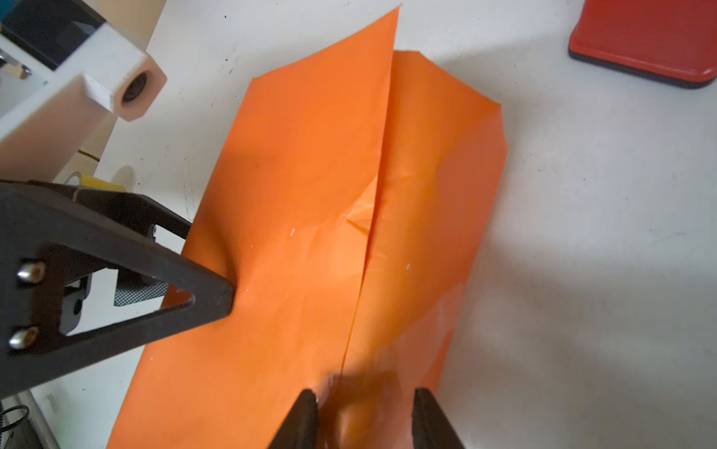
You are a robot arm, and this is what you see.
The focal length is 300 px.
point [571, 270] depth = 13 cm
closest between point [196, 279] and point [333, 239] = point [333, 239]
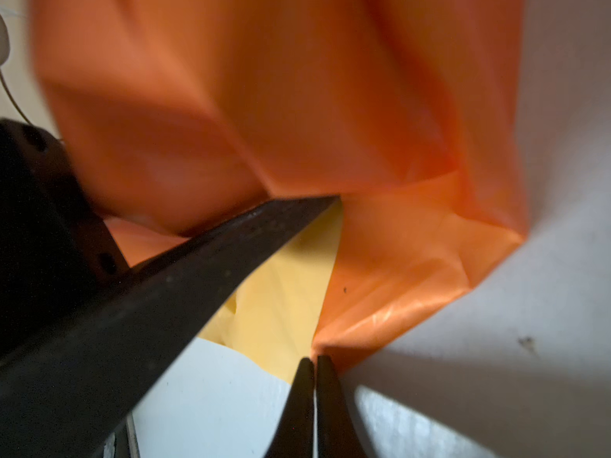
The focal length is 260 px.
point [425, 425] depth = 7 cm
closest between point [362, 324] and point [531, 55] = point [531, 55]
